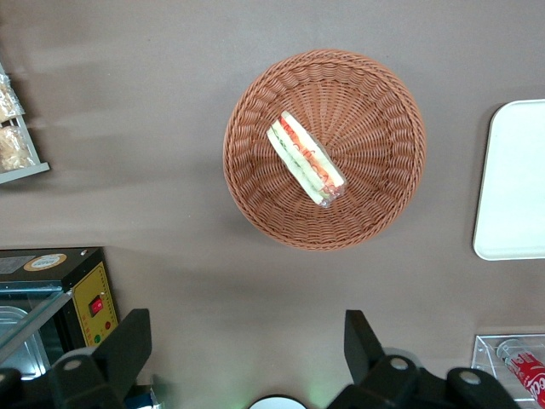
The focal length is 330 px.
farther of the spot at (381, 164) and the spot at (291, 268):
The spot at (291, 268)
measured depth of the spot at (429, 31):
47.0 centimeters
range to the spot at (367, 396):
8.3 centimeters
